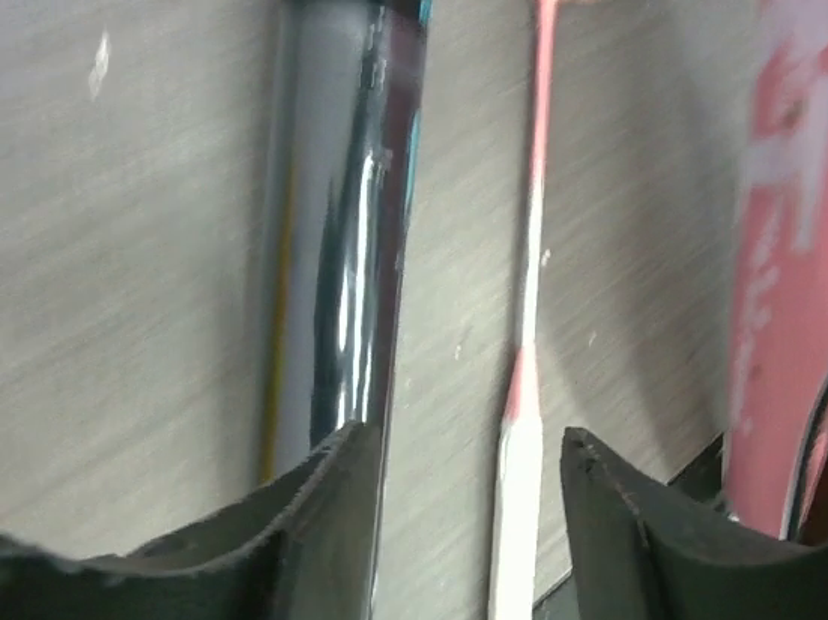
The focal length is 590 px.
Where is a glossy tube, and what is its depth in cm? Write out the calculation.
Location: (352, 56)
Edges: (274, 235), (402, 246)
Apparent size = √((402 − 274)² + (246 − 235)²) = 128 px
Real size ≈ 5.6 cm
Depth = focal length × real size / apparent size = 590 × 5.6 / 128 = 25.8 cm
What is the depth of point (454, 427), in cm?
35.1
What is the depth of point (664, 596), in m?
0.064
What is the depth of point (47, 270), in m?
0.255
